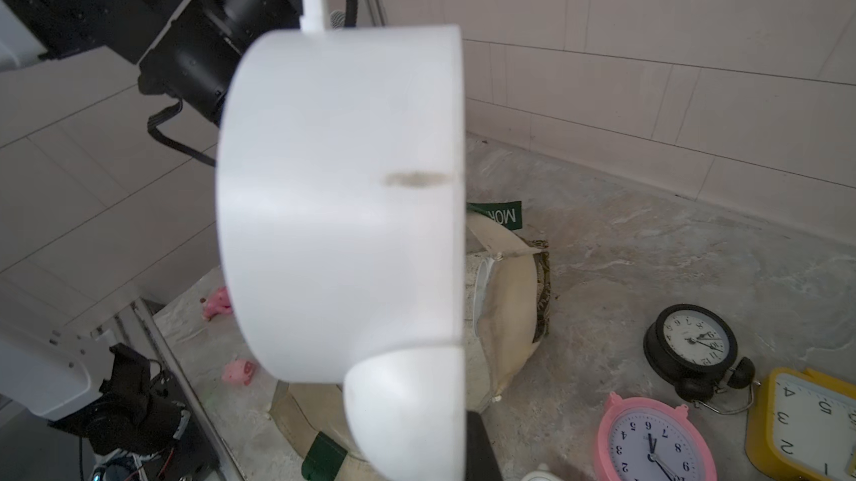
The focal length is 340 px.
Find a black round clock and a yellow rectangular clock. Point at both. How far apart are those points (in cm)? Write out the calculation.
Black round clock: at (688, 342), depth ≈ 40.2 cm
Yellow rectangular clock: at (832, 434), depth ≈ 34.3 cm
Difference in the image plane ≈ 12.8 cm
Depth difference = 40.2 − 34.3 = 5.9 cm
Straight-line distance = √(difference in the image plane² + depth difference²) = √(12.8² + 5.9²) = 14.1 cm
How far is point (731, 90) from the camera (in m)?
0.483
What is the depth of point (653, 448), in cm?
34.9
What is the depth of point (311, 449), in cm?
34.9
